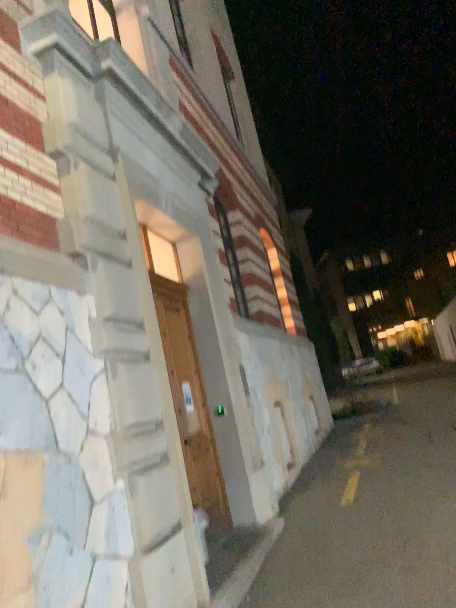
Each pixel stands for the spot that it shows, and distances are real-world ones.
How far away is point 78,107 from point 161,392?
238cm

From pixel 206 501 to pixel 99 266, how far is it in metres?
2.35

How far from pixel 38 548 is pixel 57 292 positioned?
1.46 m

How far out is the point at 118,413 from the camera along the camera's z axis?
3451 millimetres

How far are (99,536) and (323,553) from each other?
2250 mm

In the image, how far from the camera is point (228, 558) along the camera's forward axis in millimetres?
4266

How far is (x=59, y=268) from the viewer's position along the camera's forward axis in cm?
329

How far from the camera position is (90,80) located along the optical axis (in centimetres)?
425

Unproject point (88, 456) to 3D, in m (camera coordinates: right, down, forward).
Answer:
(-0.83, 0.95, 3.04)

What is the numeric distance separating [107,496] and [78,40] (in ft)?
11.4

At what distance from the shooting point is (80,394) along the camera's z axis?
3.15 meters

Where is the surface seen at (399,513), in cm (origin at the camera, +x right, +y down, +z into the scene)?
(165, 206, 486)

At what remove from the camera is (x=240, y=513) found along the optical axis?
16.1 ft

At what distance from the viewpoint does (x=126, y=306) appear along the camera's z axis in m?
3.90

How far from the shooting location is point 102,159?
4152 millimetres

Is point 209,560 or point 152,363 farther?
point 209,560

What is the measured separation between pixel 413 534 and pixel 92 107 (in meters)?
4.54

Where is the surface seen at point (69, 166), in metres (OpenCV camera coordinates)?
(-1.19, -0.99, 3.81)

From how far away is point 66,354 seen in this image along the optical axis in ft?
10.2
